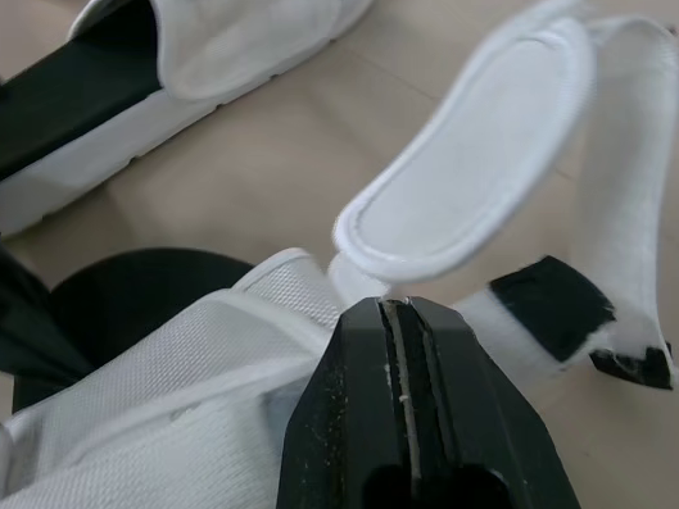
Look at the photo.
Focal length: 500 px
1. Is it the case that the point at column 611, row 363 is closer to the camera than the point at column 158, row 159?
Yes
2. From where this photo was taken, how far away is the point at column 96, row 3?
Around 23.8 cm
3. the point at column 548, row 117 or the point at column 258, row 422 nearer to camera
The point at column 258, row 422
4. Give me the depth of the point at column 439, row 386.
Around 6.4 cm
5. Depth to the point at column 42, row 196, please.
Around 21.9 cm
